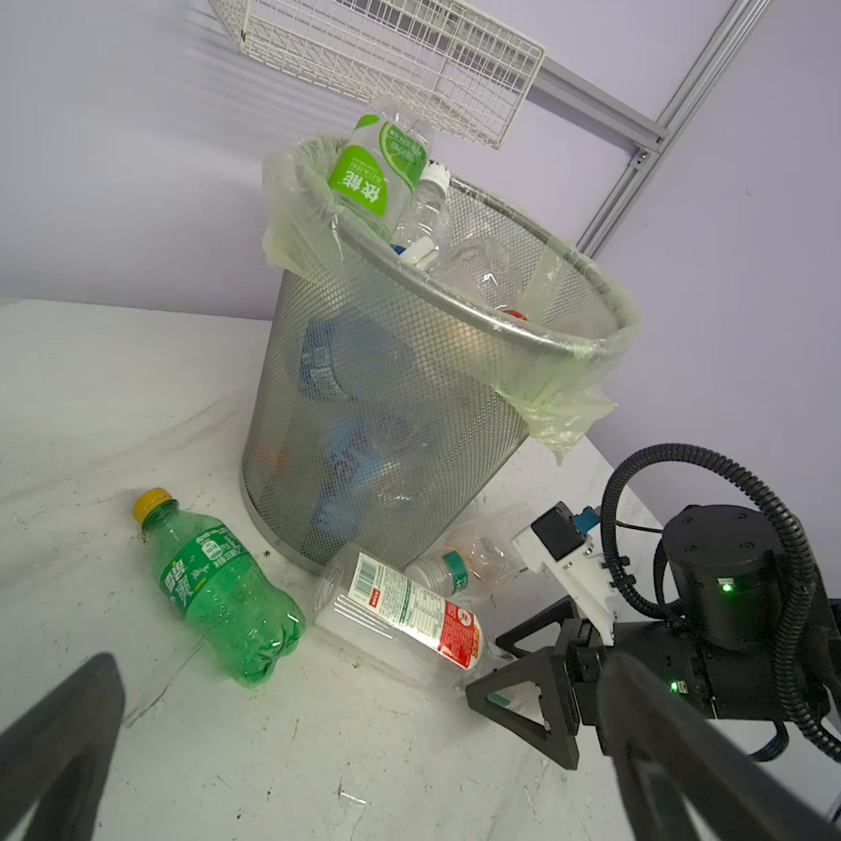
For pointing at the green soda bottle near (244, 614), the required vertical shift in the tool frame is down.
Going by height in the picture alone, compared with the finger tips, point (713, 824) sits lower.
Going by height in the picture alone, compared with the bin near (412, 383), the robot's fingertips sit lower.
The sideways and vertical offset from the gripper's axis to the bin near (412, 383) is 3 centimeters right and 3 centimeters down.
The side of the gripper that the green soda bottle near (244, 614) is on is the left.
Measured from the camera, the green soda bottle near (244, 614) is 33 centimeters away.
